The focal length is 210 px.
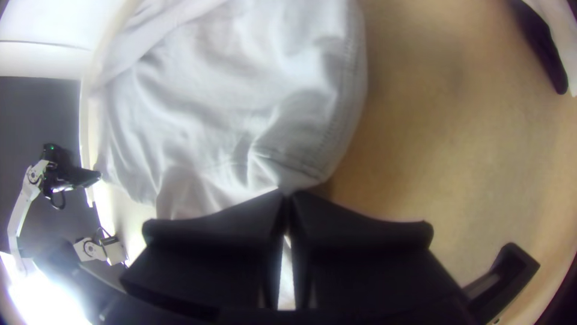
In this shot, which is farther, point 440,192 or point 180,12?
point 180,12

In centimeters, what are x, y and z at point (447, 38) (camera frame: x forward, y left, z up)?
(9.1, -10.1, 6.3)

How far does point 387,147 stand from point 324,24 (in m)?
0.083

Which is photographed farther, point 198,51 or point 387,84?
point 198,51

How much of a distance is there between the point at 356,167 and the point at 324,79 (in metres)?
0.056

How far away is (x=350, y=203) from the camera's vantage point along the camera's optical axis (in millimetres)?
123

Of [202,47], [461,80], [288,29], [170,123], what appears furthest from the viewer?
[170,123]

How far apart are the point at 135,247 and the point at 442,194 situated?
0.482 m

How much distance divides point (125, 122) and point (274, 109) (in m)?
0.273

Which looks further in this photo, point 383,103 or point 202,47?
point 202,47

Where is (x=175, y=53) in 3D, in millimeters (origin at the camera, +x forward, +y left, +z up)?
(185, 123, 91)

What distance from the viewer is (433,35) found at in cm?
9.5

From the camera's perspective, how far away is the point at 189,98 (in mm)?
175

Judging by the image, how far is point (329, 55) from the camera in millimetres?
111

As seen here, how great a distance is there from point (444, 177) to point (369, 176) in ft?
0.162

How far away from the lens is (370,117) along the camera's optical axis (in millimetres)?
117

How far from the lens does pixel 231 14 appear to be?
0.150 meters

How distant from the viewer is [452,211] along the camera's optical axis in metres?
0.093

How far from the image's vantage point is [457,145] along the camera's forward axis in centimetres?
9.3

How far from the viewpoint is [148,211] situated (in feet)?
0.749

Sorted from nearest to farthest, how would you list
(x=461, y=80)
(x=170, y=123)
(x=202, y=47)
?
(x=461, y=80), (x=202, y=47), (x=170, y=123)

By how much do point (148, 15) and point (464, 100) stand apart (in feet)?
1.146

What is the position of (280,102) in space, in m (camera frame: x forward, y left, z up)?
(0.132, 0.006, 0.023)
